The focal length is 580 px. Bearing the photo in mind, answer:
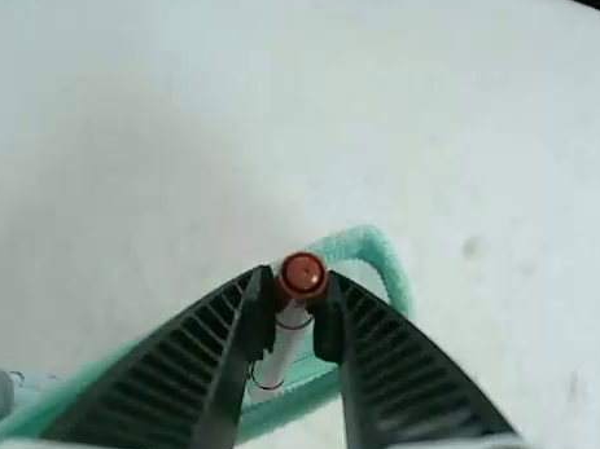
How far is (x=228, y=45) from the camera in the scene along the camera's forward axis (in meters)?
0.378

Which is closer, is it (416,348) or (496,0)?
(416,348)

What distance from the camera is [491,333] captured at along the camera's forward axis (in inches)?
13.16

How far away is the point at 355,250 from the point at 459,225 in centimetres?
6.6

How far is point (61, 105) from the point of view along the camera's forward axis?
0.368 meters

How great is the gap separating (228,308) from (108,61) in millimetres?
300

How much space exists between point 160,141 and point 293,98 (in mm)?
87

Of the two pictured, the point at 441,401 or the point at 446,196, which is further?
the point at 446,196

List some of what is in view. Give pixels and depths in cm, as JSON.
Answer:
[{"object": "white pen", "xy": [300, 277], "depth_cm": 12.9}]

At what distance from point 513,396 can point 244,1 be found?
0.970 ft

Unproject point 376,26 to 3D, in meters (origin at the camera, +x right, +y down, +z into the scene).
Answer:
(0.051, -0.132, 0.382)

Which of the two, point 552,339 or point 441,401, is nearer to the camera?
point 441,401

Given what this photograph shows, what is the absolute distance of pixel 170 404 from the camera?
9.2 cm

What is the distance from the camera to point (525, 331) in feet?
1.098

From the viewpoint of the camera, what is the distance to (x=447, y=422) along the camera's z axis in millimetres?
89

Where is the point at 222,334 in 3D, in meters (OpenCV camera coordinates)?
(-0.015, 0.021, 0.116)

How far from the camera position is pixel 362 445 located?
0.088m

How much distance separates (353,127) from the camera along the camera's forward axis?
364 mm
